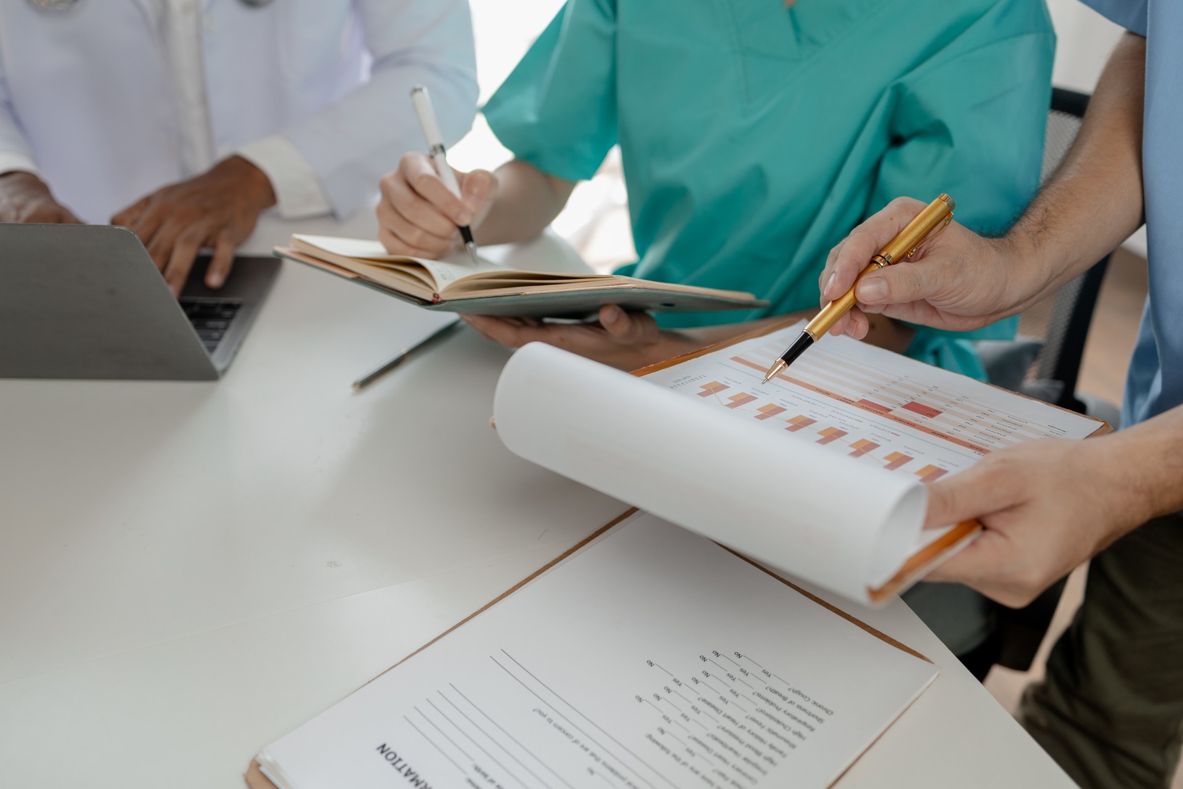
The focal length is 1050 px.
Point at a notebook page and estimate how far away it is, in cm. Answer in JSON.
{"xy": [384, 257], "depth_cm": 64.3}
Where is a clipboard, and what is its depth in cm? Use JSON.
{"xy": [933, 547], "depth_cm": 43.4}
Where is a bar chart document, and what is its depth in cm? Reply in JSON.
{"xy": [779, 449], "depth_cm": 43.3}
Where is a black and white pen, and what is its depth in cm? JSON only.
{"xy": [439, 154], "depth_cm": 74.2}
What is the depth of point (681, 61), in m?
0.790
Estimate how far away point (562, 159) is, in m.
0.893
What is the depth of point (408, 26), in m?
0.998
